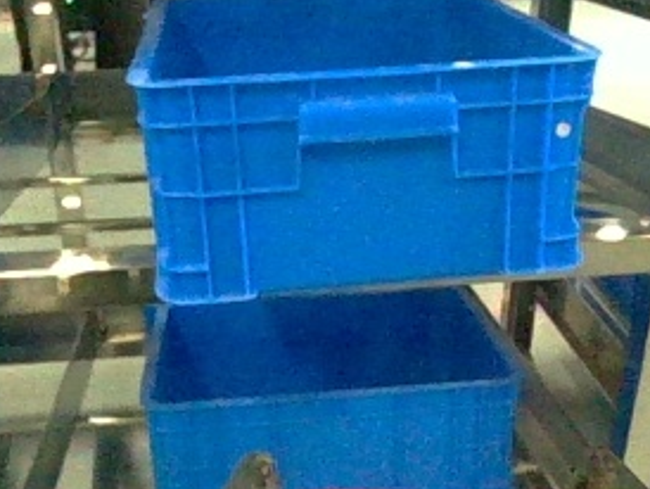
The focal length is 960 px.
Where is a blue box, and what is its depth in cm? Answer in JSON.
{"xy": [404, 418], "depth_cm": 104.5}
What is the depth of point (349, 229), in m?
0.67
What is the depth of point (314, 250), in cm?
67.5
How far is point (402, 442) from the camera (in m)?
1.06
